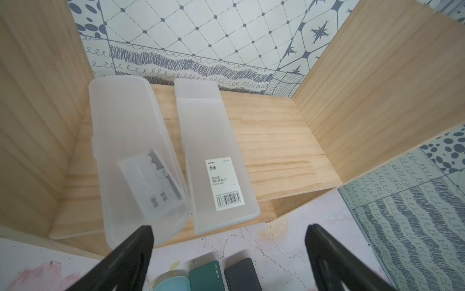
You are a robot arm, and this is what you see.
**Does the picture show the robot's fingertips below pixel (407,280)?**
No.

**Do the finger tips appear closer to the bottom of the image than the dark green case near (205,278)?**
No.

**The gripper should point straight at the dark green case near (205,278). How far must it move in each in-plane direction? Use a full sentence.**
To face the dark green case near (205,278) head-on, the hand should translate 0.051 meters to the left and 0.323 meters down.

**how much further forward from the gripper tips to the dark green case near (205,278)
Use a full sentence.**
The forward distance from the fingertips along the tool axis to the dark green case near (205,278) is 0.130 meters.

